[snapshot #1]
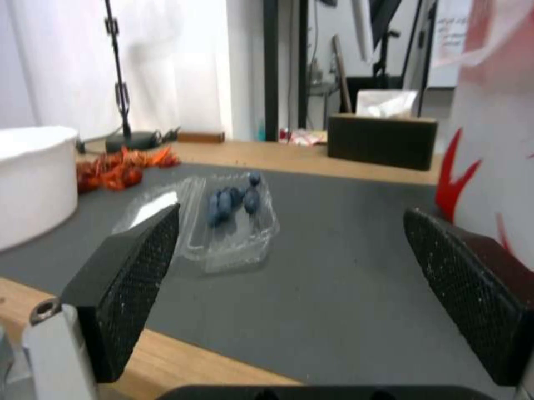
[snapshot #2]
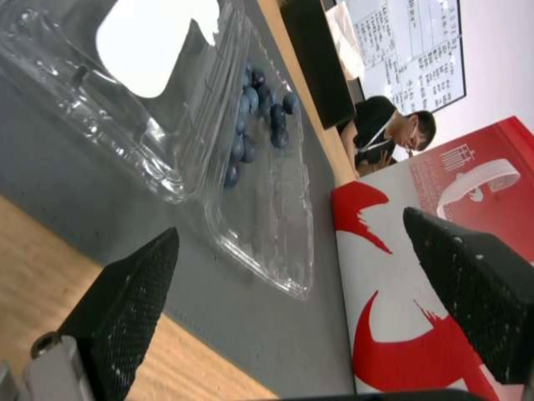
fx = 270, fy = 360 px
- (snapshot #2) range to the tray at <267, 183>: 27.7 centimetres
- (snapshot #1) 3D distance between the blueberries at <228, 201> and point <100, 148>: 59.3 centimetres
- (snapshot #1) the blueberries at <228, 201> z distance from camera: 39.5 centimetres
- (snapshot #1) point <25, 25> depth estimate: 102.3 centimetres
